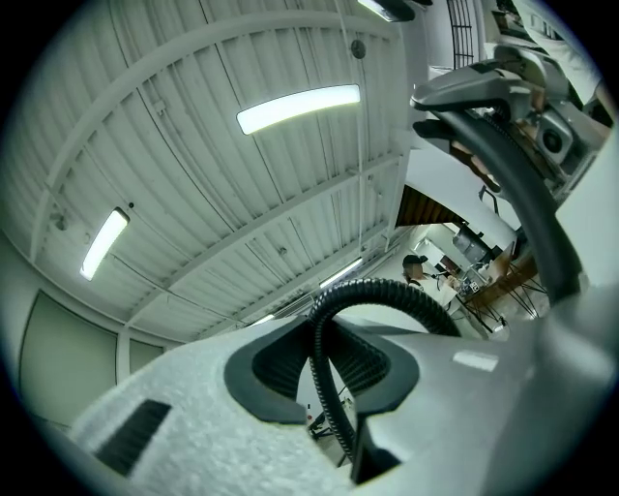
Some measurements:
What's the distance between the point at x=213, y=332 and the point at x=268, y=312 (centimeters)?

141.9cm

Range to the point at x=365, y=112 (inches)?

59.1in

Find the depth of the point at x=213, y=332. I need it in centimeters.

263.7cm

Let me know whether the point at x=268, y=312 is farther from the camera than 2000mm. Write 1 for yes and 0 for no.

1

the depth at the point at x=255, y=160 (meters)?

1.349m

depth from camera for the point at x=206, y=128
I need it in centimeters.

91.4cm

